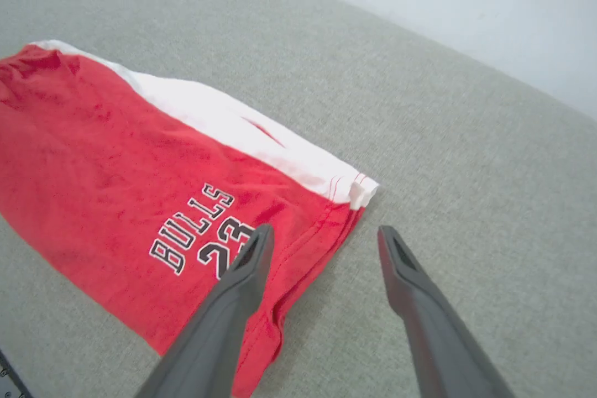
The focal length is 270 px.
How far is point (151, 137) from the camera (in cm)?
19.8
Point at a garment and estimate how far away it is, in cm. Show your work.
Pixel: (136, 170)
Opposite edges: (80, 288), (201, 84)
Apparent size = sqrt((201 - 80)^2 + (288 - 84)^2) = 237 px
True size ≈ 16.8 cm
Depth = focal length * true size / apparent size = 270 * 16.8 / 237 = 19.1 cm
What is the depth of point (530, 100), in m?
0.279
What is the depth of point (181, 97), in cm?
21.2
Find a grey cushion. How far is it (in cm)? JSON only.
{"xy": [529, 203], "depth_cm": 20.7}
